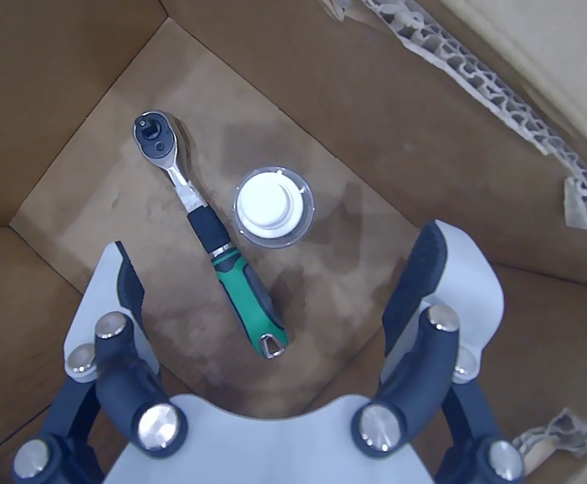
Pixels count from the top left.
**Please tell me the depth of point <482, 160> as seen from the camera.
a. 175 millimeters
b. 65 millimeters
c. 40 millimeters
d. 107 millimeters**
d

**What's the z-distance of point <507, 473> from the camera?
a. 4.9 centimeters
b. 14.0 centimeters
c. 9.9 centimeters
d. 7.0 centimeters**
d

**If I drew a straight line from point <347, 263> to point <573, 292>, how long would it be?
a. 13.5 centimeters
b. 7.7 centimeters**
a

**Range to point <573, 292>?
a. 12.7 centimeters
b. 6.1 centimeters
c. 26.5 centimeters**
a

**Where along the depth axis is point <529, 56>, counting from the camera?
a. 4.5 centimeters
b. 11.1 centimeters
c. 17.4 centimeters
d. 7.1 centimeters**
d

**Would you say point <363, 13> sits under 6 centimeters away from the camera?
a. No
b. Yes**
a

